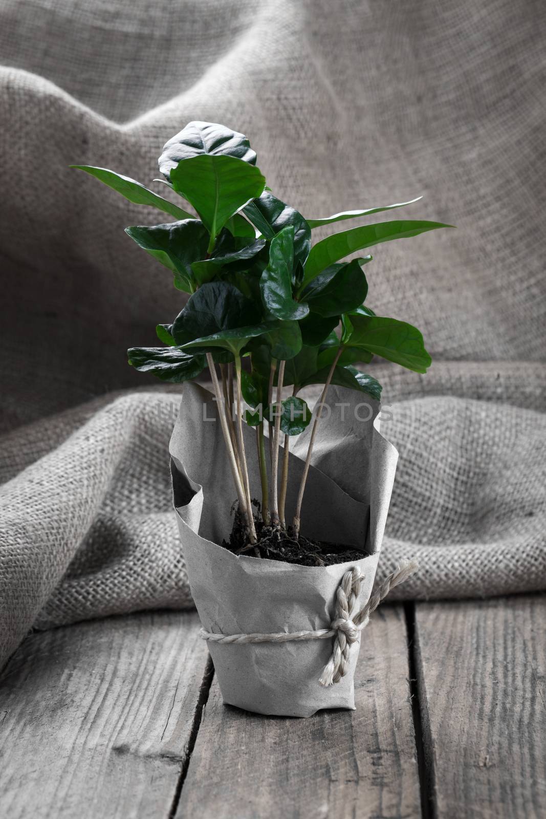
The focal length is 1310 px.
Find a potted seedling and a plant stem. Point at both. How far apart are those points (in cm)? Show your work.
Potted seedling: pixel (254, 409), depth ≈ 66.6 cm
Plant stem: pixel (310, 446), depth ≈ 64.4 cm
Difference in the image plane ≈ 3.4 cm
Depth difference = 66.6 − 64.4 = 2.2 cm
Distance = √(difference in the image plane² + depth difference²) = √(3.4² + 2.2²) = 4.0 cm
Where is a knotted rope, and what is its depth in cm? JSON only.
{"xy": [338, 625], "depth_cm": 61.5}
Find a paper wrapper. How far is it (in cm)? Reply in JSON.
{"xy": [276, 582], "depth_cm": 60.6}
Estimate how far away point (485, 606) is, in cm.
78.3
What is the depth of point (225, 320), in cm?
59.6
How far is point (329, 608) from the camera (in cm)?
61.7
